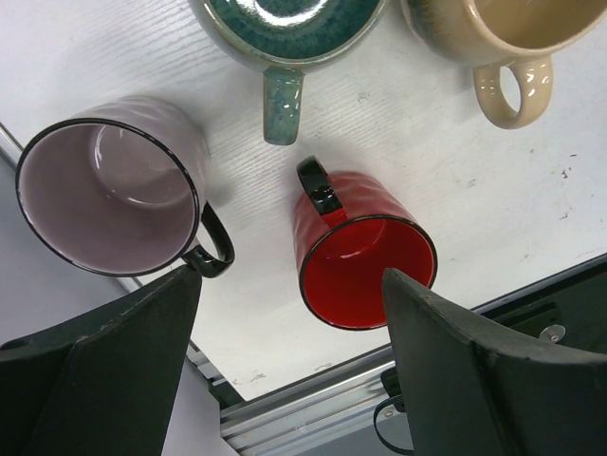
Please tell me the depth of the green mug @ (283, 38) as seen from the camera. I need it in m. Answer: 0.230 meters
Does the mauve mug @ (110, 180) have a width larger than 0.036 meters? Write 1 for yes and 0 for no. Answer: 1
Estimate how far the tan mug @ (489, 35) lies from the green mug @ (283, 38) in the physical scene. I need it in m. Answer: 0.119 meters
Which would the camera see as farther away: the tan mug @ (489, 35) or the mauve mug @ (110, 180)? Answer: the mauve mug
